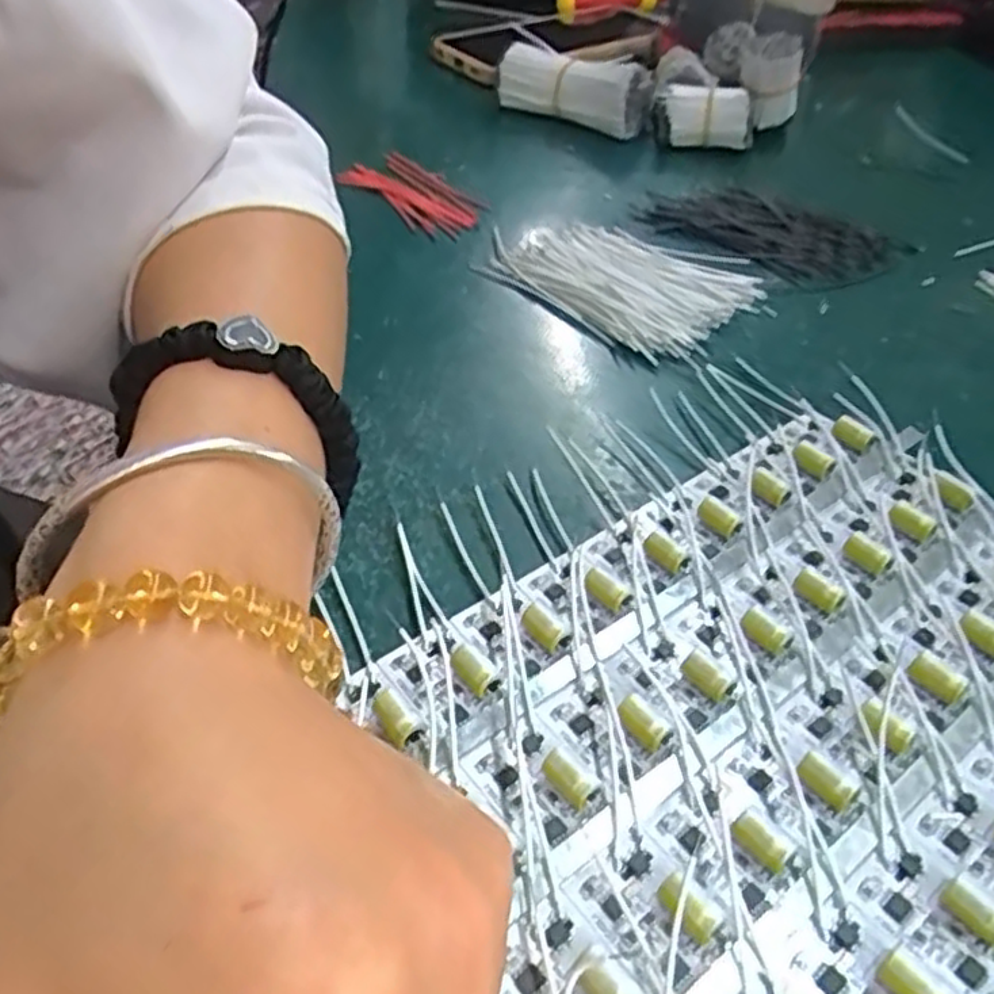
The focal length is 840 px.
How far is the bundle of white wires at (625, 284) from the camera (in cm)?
36.9
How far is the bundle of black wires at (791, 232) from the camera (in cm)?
40.5
